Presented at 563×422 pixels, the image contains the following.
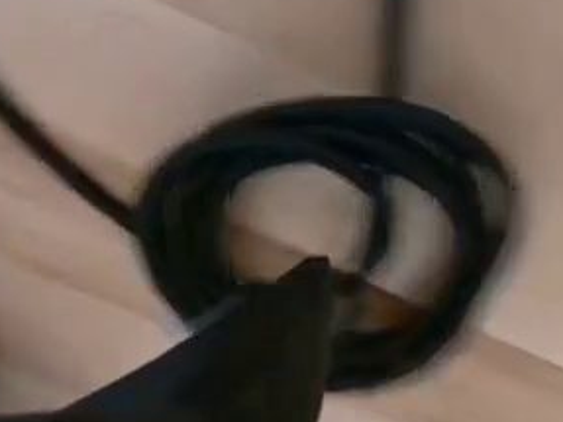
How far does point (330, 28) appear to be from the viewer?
5.18 inches

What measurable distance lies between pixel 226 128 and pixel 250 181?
0.77 inches

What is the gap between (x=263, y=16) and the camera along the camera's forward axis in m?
0.135

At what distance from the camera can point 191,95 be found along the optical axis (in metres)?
0.152

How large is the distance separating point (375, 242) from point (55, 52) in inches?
3.35

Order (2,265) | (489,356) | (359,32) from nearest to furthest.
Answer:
1. (359,32)
2. (489,356)
3. (2,265)

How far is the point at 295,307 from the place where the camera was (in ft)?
0.277

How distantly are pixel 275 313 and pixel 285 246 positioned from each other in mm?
85

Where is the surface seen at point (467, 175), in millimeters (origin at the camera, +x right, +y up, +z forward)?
(40, 7, 133)

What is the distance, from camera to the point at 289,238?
16.6 centimetres

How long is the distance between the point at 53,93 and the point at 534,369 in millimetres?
144

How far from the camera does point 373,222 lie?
144 mm

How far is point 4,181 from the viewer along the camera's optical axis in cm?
18.7

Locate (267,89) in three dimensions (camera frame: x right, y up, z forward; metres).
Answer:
(-0.003, 0.027, 0.145)

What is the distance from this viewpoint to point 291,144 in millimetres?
135

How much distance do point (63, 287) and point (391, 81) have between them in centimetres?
12.4

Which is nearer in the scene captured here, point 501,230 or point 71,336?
point 501,230

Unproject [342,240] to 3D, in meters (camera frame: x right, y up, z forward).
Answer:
(0.016, -0.007, 0.161)

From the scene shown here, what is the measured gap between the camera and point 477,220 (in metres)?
0.135

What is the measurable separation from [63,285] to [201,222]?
0.225ft

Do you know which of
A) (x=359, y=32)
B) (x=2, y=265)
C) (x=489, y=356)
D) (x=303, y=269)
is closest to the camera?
(x=303, y=269)

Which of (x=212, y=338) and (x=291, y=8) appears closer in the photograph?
(x=212, y=338)
